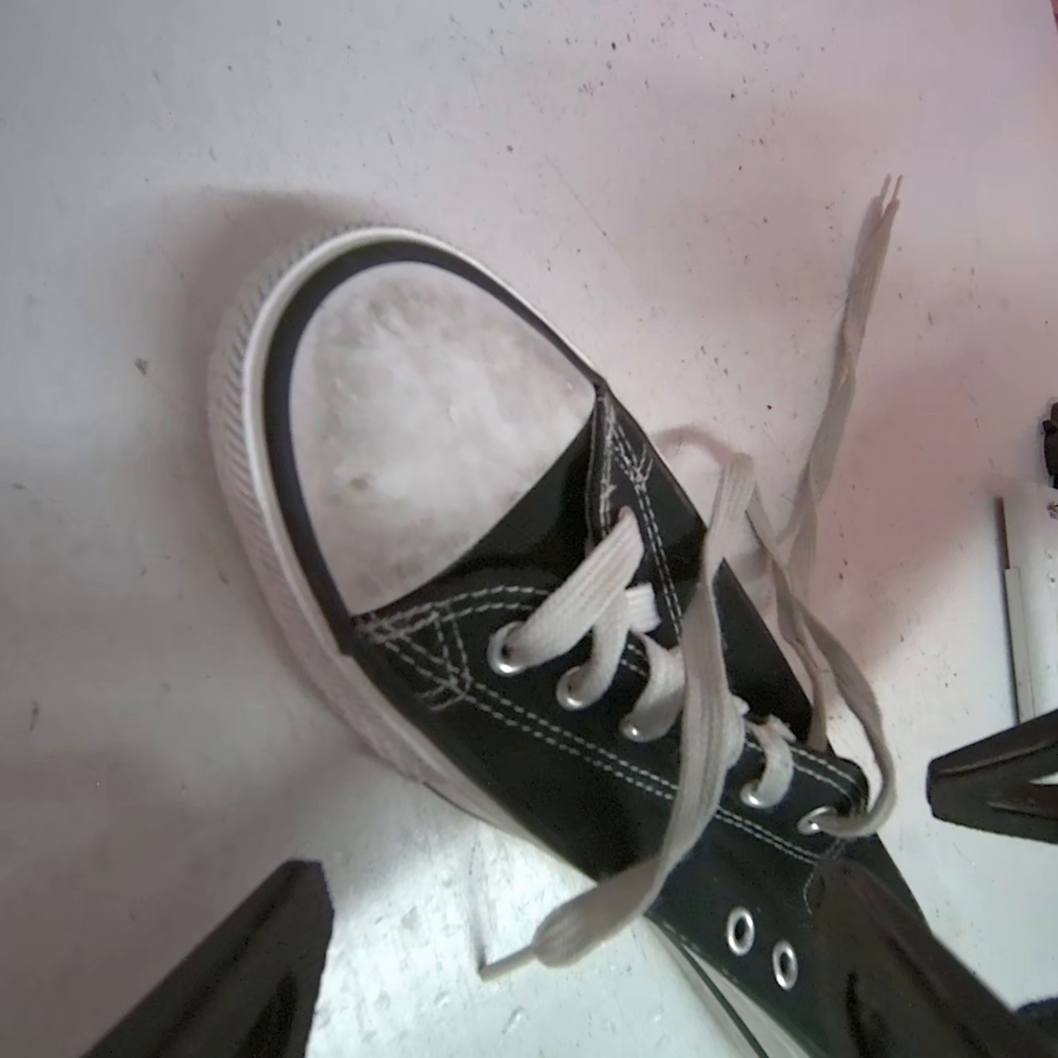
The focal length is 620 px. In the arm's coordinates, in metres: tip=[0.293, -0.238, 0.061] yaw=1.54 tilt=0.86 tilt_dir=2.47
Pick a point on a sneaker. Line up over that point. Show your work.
Sneaker: at (484, 553)
Spot straight below the gripper: (438, 833)
Error right in the image ≈ -0.007 m (measured parallel to the ground, though from here the point appears right of the landing spot)
Error up in the image ≈ 0.053 m
Image right, in the arm's axes = (cos(yaw), sin(yaw)) = (cos(1.54), sin(1.54)) = (0.031, 1.000)
Image up, in the arm's axes = (-sin(yaw), cos(yaw)) = (-1.000, 0.031)
Move = error right · image right + error up · image up = -0.007 · (0.031, 1.000) + 0.053 · (-1.000, 0.031) = (-0.053, -0.005) m
New position = tip + move = (0.293, -0.238) + (-0.053, -0.005) = (0.240, -0.243) m
Distance to move = √((-0.053)² + (-0.005)²) = 0.053 m
Already lined up (within 0.02 m)? 0.053 ≥ 0.02, so no
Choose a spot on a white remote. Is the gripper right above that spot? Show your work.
White remote: at (1047, 635)
Spot straight below the gripper: (438, 833)
Error right in the image ≈ 0.292 m
Error up in the image ≈ 0.047 m
Image right, in the arm's axes = (cos(yaw), sin(yaw)) = (cos(1.54), sin(1.54)) = (0.031, 1.000)
Image up, in the arm's axes = (-sin(yaw), cos(yaw)) = (-1.000, 0.031)
Move = error right · image right + error up · image up = 0.292 · (0.031, 1.000) + 0.047 · (-1.000, 0.031) = (-0.038, 0.293) m
New position = tip + move = (0.293, -0.238) + (-0.038, 0.293) = (0.255, 0.055) m
Distance to move = √((-0.038)² + 0.293²) = 0.295 m
Lined up (within 0.02 m)? 0.295 ≥ 0.02, so no
